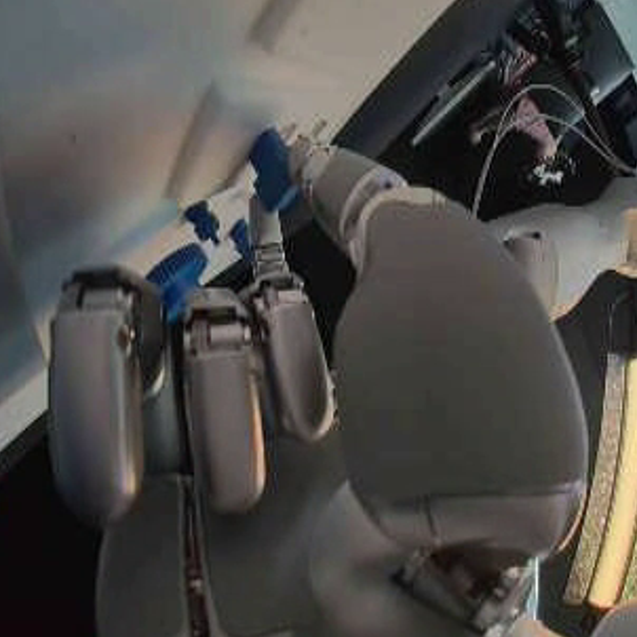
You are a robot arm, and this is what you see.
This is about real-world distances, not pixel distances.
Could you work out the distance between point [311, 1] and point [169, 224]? That's roughly 4.2 inches.
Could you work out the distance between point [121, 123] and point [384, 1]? That's roughly 4.4 inches.
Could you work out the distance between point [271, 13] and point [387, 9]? That's roughly 2.6 inches.
